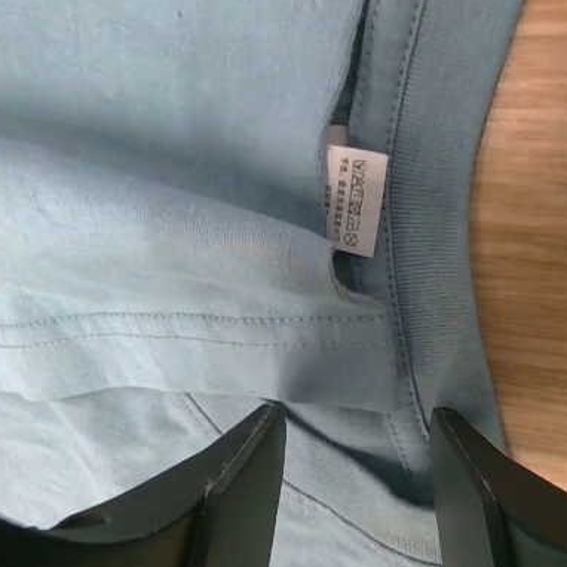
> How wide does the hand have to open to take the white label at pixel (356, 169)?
13 mm
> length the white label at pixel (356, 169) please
23 mm
